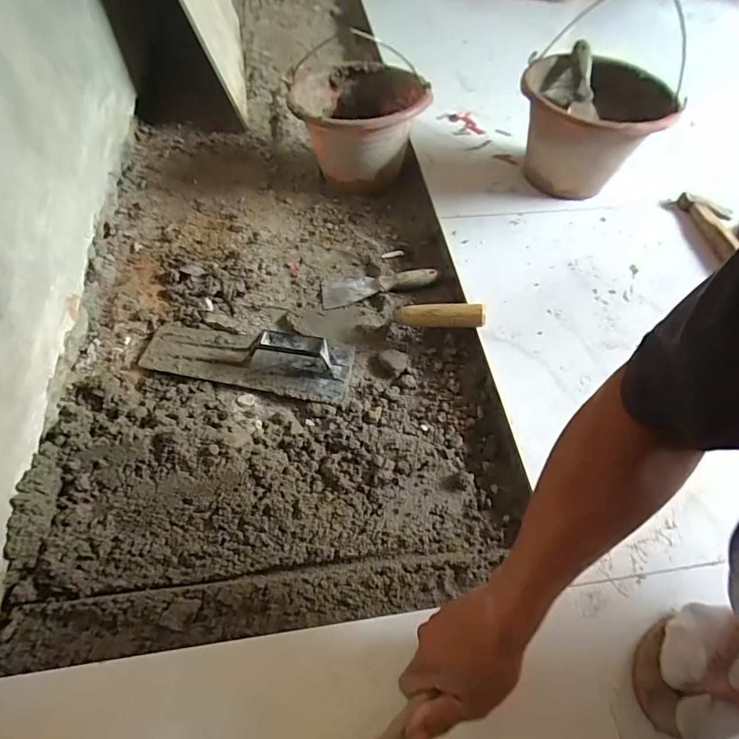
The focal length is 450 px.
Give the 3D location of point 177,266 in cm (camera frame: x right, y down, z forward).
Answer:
(-33.5, -18.0, 78.9)

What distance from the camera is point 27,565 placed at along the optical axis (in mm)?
468

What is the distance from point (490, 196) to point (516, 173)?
20.8 cm

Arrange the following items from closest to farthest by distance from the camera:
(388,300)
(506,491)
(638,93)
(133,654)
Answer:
1. (133,654)
2. (506,491)
3. (388,300)
4. (638,93)

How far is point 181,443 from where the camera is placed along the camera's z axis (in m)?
0.542

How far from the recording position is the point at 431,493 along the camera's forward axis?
1.859ft

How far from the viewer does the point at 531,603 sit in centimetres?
34.0

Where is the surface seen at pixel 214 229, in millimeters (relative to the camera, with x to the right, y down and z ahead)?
(-296, -268, 863)

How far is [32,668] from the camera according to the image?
42.4 centimetres

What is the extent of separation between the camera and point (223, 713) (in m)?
0.388

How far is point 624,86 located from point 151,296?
0.935 m

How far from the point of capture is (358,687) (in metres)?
0.406

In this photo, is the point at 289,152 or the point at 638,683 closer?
the point at 638,683

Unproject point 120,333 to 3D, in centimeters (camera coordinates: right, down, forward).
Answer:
(-38.8, -5.7, 70.5)

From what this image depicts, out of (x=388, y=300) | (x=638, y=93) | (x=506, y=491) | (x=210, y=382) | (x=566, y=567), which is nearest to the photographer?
(x=566, y=567)

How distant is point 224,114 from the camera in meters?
1.077

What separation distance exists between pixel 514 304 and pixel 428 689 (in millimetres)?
534

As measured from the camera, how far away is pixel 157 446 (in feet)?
1.780

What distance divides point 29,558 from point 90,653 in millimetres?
122

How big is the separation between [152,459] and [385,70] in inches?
33.52

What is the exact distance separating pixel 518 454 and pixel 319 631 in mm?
323

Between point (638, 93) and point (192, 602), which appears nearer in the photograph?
point (192, 602)

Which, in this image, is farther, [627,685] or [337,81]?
[337,81]
